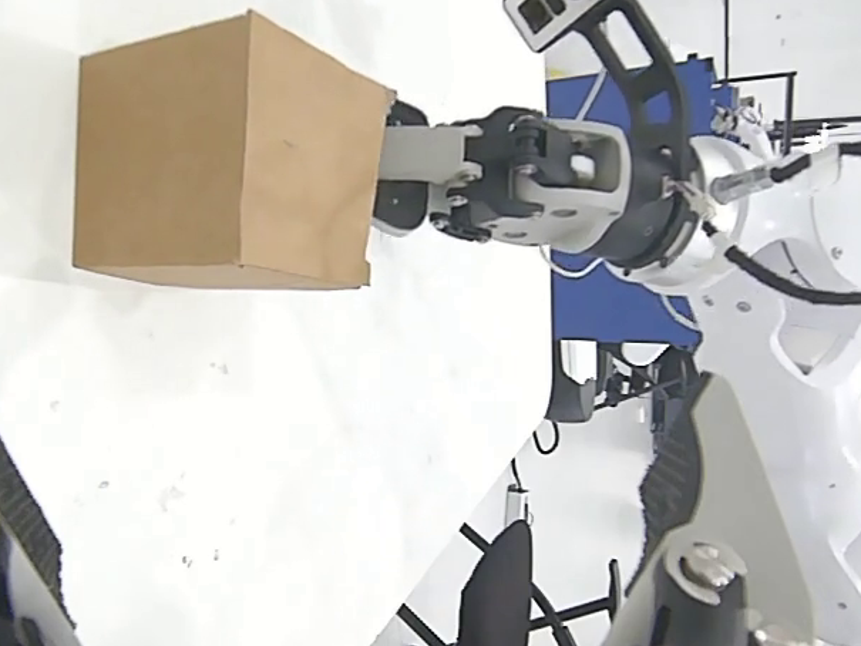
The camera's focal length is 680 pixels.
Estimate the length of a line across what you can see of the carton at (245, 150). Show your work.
Physical span ~ 11.2 cm
Endpoints: (77, 144), (377, 156)
Span in pixels = sqrt((377 - 77)**2 + (156 - 144)**2) = 300 px
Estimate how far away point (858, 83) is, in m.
5.847
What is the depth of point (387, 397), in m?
0.482
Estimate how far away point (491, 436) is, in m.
0.667
